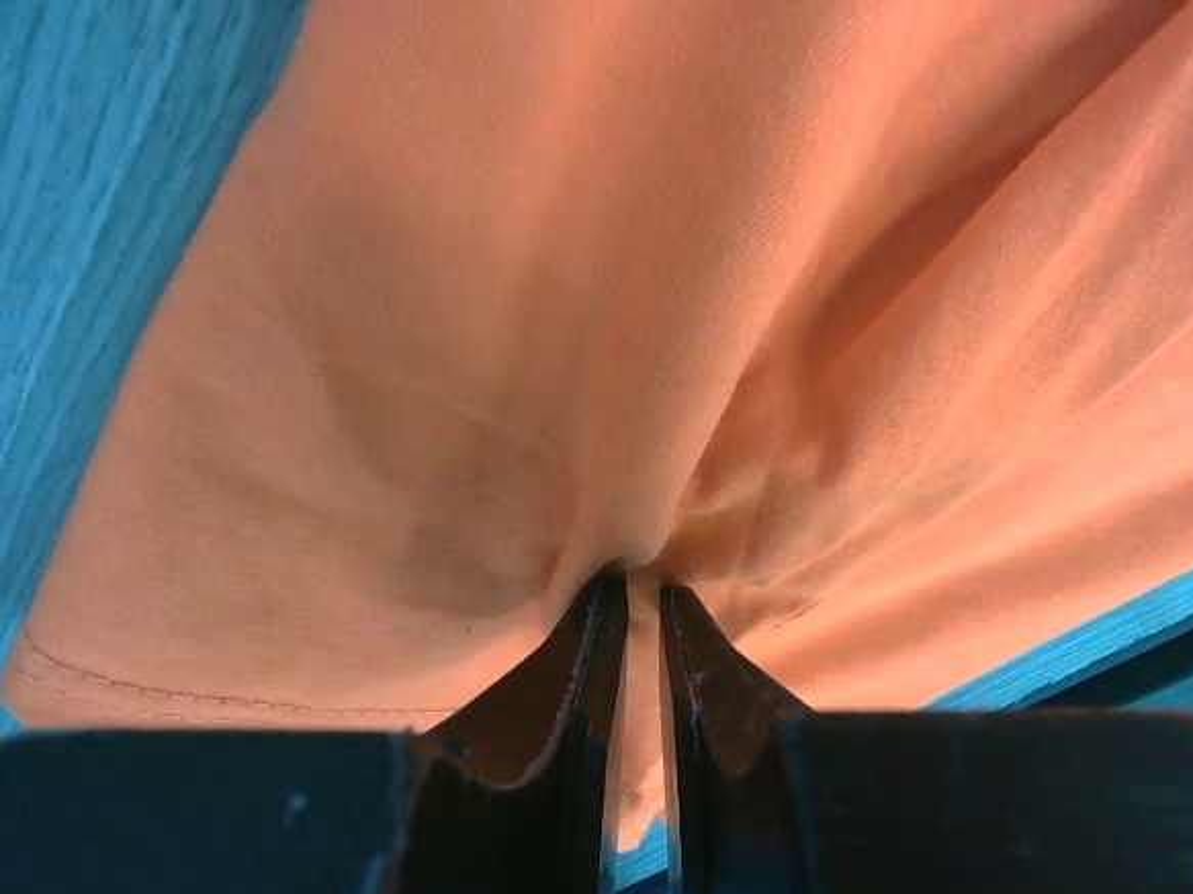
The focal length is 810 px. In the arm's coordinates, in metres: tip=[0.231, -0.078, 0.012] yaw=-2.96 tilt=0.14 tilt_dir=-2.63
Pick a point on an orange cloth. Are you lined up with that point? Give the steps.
Orange cloth: pixel (874, 322)
Going straight down, the gripper lands at: (638, 593)
Gap right in the picture ≈ 0.033 m
Gap up in the picture ≈ 0.057 m
Picture right, in the arm's axes = (cos(yaw), sin(yaw)) = (cos(-2.96), sin(-2.96)) = (-0.984, -0.181)
Picture up, in the arm's axes = (-sin(yaw), cos(yaw)) = (0.181, -0.984)
Move = gap right · picture right + gap up · picture up = 0.033 · (-0.984, -0.181) + 0.057 · (0.181, -0.984) = (-0.022, -0.062) m
Goal = tip + move = (0.231, -0.078) + (-0.022, -0.062) = (0.209, -0.140) m
Distance to move = √((-0.022)² + (-0.062)²) = 0.066 m
Lined up (within 0.02 m)? 0.066 ≥ 0.02, so no
